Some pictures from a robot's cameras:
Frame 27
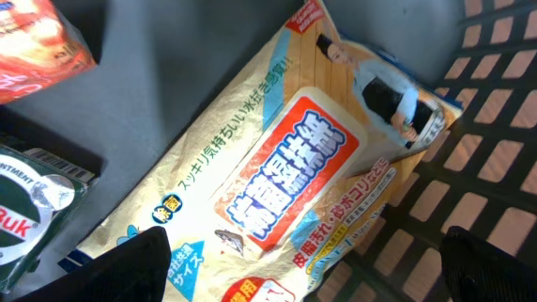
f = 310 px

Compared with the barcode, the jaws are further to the right in the image.
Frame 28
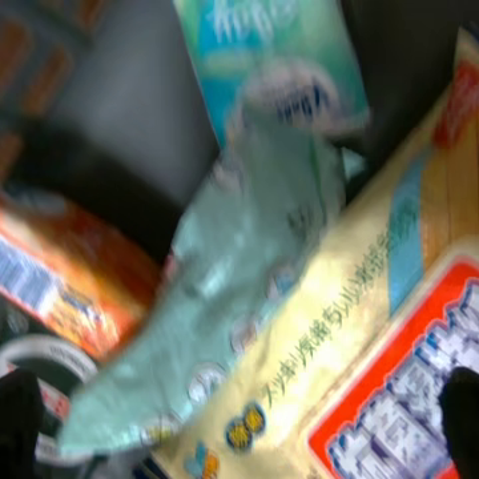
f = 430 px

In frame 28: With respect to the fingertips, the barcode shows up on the left side of the frame.
